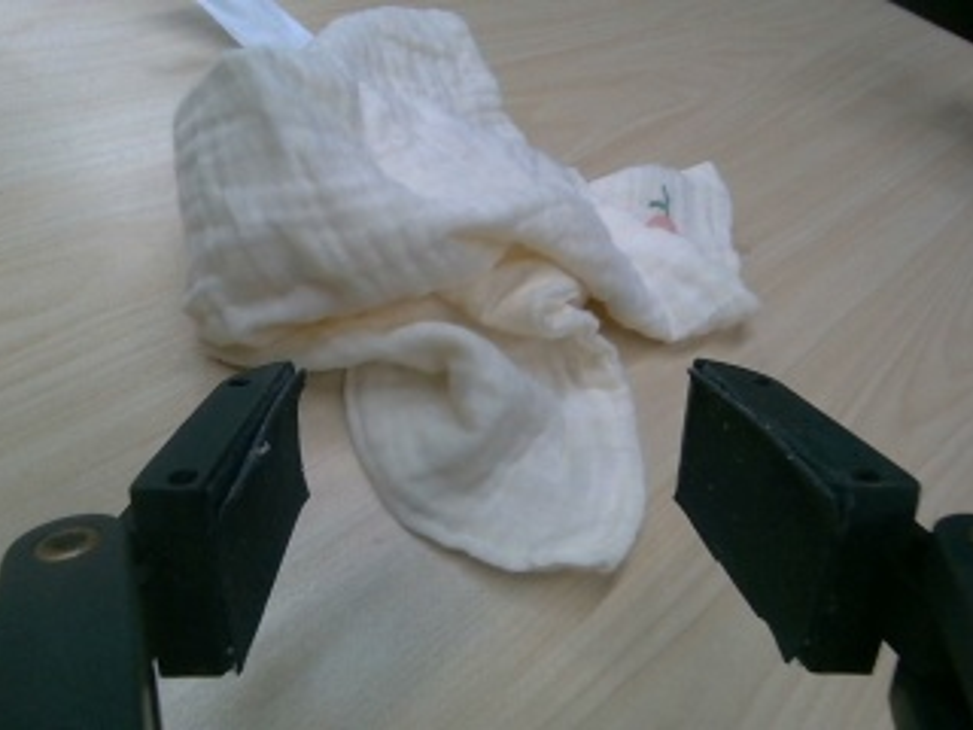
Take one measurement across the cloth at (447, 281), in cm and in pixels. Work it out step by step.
Physical size ≈ 13.9 cm
Opposite edges: (177, 123), (628, 387)
Apparent size = √((628 − 177)² + (387 − 123)²) = 523 px
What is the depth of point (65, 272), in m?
0.181
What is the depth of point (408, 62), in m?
0.217
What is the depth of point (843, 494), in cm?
6.7
